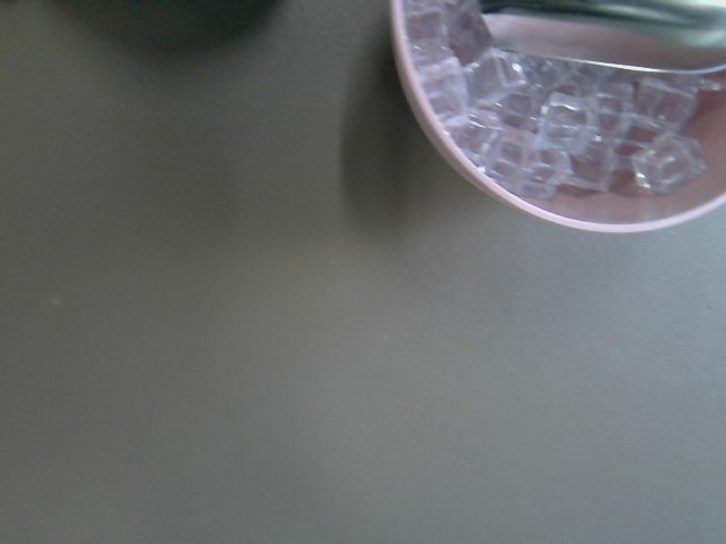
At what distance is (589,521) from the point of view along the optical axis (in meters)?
0.336

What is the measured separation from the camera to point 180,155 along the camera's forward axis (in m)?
0.295

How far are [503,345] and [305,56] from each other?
20.7cm

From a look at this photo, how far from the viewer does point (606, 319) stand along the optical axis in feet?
1.079

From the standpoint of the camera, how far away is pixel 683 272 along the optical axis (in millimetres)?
333

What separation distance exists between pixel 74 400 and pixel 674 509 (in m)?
0.380

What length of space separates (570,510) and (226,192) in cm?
29.1

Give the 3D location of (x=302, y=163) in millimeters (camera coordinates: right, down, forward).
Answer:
(-36, -62, 302)

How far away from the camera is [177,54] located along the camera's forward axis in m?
0.292

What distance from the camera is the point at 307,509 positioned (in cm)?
31.5

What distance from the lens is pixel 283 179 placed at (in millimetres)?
302

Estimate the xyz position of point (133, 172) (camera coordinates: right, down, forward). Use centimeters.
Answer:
(-12.9, -5.5, 29.3)

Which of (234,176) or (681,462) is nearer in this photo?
(234,176)

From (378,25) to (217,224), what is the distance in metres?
0.148

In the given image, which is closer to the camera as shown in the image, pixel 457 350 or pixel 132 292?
pixel 132 292

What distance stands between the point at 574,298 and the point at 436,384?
102 mm

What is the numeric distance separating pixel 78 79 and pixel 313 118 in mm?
129

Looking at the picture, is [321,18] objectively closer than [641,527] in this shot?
Yes

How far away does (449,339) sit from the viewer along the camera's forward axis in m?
0.319

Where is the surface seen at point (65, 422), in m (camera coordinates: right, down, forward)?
(-0.170, 0.086, 0.298)

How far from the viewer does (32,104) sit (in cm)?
28.5
